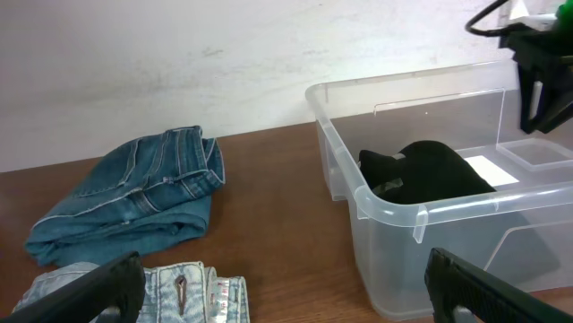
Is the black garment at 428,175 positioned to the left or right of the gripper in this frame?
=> right
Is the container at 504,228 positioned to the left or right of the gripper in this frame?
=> right
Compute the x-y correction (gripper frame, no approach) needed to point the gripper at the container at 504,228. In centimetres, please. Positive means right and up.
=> 14.2, -4.9
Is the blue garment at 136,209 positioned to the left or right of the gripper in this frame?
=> left
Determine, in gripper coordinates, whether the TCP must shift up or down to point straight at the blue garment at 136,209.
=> down
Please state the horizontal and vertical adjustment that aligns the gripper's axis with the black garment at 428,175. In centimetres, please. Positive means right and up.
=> 15.3, -7.9
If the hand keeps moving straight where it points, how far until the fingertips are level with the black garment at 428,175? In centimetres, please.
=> 20.6
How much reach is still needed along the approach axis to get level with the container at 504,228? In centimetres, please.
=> 7.9
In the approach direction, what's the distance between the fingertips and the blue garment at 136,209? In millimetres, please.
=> 211
